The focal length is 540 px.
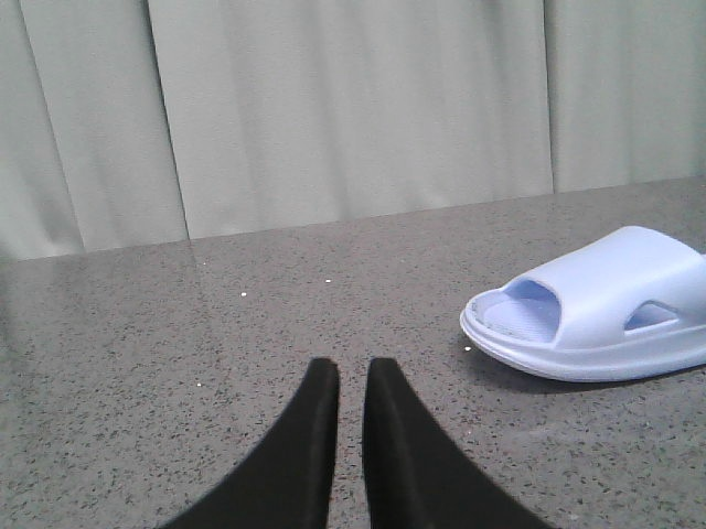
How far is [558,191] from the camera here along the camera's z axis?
65.0 centimetres

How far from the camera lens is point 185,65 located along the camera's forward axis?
562 mm

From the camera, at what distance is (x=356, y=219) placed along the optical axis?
63.9 centimetres

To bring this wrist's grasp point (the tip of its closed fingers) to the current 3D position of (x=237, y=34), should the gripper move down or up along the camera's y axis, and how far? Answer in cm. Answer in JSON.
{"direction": "up", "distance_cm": 24.5}

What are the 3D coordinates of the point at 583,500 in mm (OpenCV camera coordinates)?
(91, 102, 217)

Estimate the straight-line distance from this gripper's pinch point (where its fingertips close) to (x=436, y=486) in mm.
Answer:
48

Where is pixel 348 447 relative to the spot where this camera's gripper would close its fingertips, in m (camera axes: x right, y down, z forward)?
(-0.002, 0.066, 0.147)

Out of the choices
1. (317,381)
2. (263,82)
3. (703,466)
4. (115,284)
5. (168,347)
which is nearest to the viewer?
(317,381)

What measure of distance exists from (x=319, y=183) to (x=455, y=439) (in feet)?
1.346

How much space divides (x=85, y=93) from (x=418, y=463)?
60.0 centimetres

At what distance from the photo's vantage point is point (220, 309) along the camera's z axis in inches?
17.27

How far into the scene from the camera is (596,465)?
0.234 m

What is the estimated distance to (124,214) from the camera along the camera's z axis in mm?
614

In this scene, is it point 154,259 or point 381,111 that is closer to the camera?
point 154,259

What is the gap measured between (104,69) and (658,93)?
0.619 meters

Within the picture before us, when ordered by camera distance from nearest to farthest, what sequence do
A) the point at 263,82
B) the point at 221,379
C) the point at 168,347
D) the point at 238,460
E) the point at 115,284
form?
the point at 238,460 → the point at 221,379 → the point at 168,347 → the point at 115,284 → the point at 263,82

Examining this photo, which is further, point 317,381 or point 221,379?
point 221,379

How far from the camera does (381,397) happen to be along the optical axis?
0.094m

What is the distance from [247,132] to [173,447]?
0.385 metres

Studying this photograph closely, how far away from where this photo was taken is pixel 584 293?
291 mm

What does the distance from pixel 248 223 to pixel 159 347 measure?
258 millimetres

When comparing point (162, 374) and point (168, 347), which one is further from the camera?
point (168, 347)

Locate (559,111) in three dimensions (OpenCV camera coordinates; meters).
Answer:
(0.234, -0.148, 0.620)

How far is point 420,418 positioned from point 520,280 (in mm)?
274

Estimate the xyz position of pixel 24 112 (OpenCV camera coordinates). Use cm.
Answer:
(-34.3, -13.5, 57.3)

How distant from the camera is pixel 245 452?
26.9 centimetres

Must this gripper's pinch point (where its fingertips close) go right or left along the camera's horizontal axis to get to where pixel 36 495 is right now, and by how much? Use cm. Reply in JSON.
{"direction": "left", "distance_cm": 14.8}
